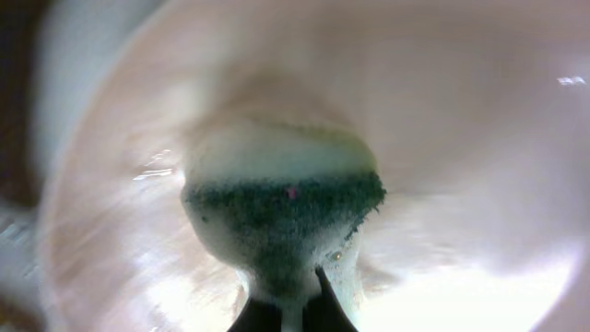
point (566, 290) or point (147, 82) farther away	point (566, 290)
estimated depth of point (21, 143)	3.1 inches
point (229, 314) distance from point (21, 143)	3.2 inches
point (569, 167) depth from viewpoint	3.6 inches
depth reading for point (68, 165)	3.2 inches
point (229, 314) z-depth	4.1 inches
point (518, 122) z distance from camera	3.4 inches
